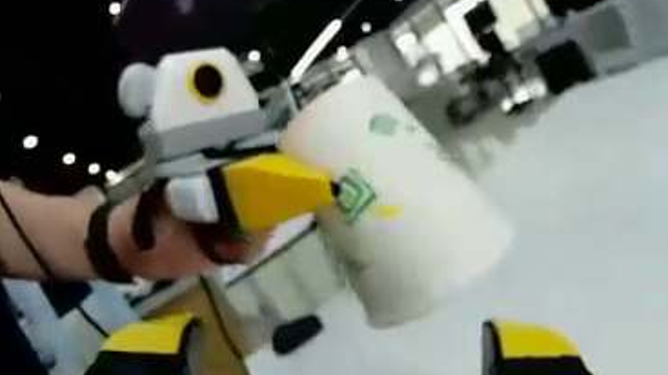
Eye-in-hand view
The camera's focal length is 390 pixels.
For a 3 cm opening, is the paper cup seen at (412, 228) narrow enough? True or false?
=> False.
How far is the paper cup seen at (412, 228) from me, looking through this camera?
=> 12.1 cm.
